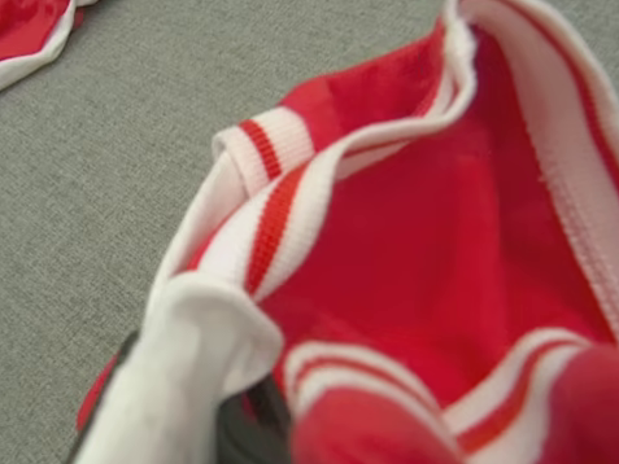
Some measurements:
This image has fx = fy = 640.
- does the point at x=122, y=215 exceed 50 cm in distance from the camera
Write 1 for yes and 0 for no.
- 0
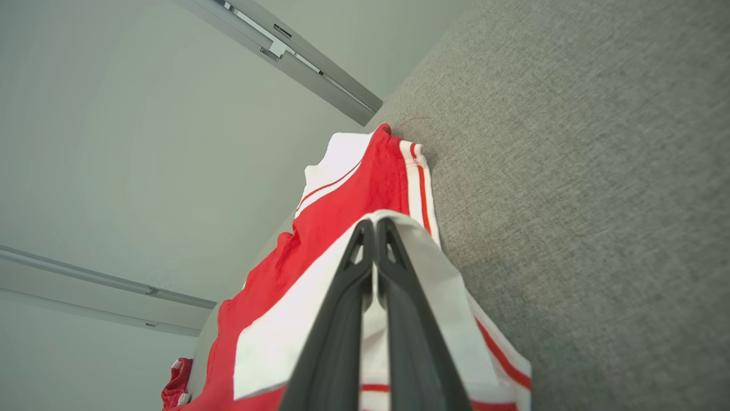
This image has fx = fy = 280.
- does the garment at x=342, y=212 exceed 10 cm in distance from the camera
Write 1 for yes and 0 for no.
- 1
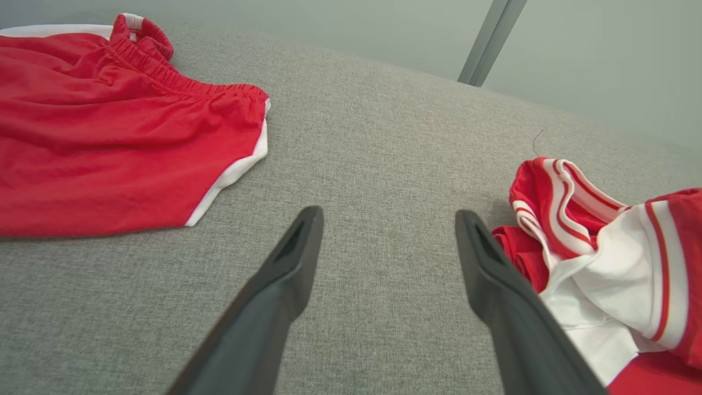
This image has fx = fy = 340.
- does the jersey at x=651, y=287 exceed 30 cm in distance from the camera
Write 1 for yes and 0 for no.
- 0
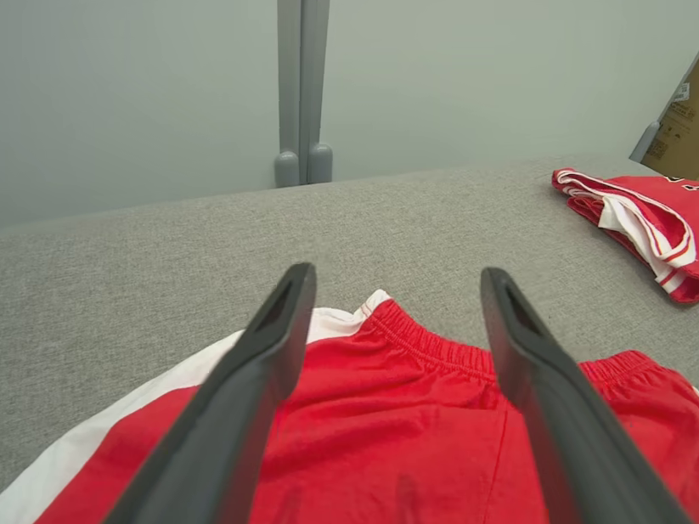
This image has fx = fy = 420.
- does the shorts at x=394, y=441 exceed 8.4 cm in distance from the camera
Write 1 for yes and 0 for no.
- 1
